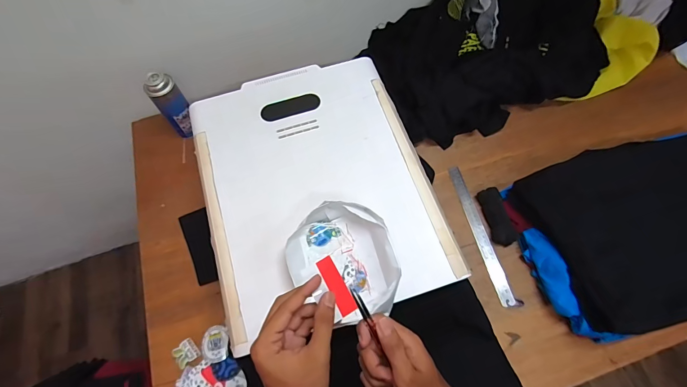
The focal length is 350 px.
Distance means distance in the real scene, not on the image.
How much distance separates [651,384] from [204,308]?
1.653 m

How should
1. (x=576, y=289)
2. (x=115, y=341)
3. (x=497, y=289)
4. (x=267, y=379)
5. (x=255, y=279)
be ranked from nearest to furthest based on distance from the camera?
(x=267, y=379) < (x=255, y=279) < (x=576, y=289) < (x=497, y=289) < (x=115, y=341)

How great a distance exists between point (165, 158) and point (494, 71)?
83.2 cm

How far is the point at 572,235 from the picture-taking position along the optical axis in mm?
683

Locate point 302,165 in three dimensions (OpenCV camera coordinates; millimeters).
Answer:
(-78, -53, 656)

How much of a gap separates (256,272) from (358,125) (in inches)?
13.02

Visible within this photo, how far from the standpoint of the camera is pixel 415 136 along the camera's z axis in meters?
0.857

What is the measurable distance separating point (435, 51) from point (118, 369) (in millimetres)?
1117

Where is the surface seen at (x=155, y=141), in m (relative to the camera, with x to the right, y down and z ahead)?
(-0.488, -0.135, 0.900)

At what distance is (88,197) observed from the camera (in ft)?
5.473

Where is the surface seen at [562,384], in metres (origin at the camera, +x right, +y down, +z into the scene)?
(0.408, 0.356, 0.644)

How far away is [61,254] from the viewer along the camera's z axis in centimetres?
162.3

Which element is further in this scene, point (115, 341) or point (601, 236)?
point (115, 341)

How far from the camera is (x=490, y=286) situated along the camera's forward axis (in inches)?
28.42

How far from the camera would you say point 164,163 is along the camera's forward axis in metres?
0.869

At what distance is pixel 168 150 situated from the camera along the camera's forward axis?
0.887 meters

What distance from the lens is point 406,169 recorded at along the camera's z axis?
64.2 cm

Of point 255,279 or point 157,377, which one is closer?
point 255,279

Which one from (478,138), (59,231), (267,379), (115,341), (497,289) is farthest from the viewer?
(59,231)

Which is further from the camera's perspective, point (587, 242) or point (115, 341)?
point (115, 341)

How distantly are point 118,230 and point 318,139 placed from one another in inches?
60.74

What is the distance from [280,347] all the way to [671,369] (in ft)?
5.651

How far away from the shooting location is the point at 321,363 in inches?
13.56
